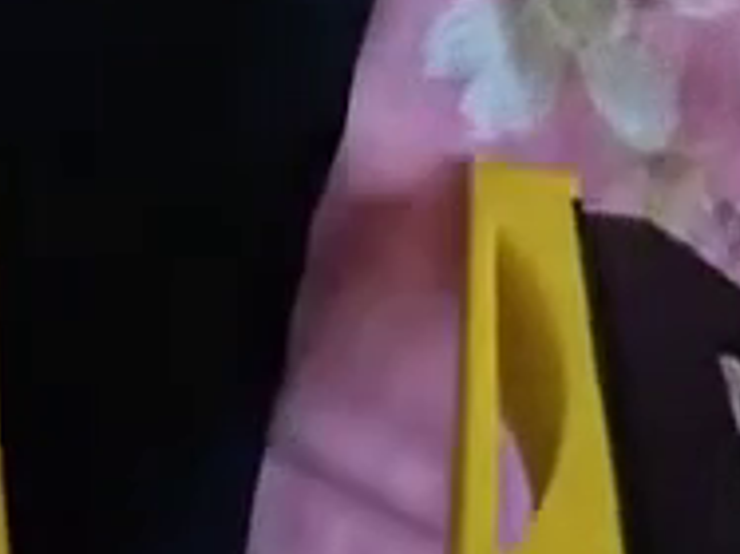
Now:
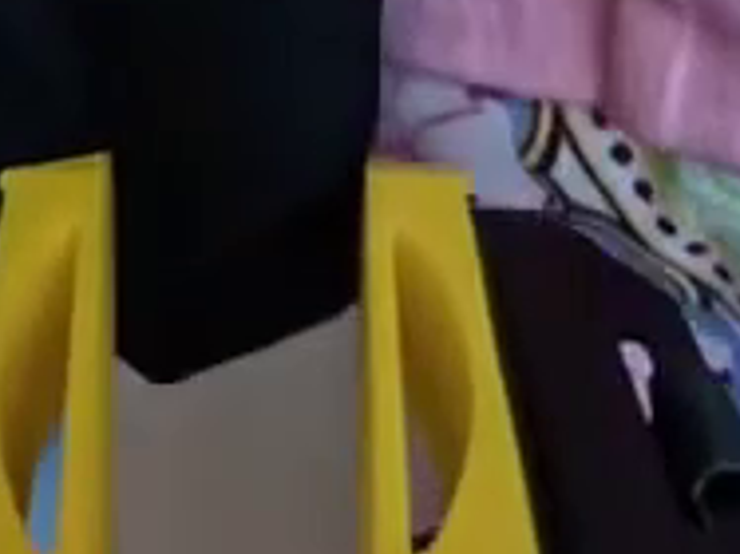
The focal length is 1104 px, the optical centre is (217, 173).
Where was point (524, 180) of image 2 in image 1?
out of view
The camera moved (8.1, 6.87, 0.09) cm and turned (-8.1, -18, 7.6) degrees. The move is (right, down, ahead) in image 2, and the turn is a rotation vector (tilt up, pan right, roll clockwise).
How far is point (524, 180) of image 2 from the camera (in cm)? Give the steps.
Same point in image 1: out of view, so can't triangulate
Depth ≈ 17.9 cm
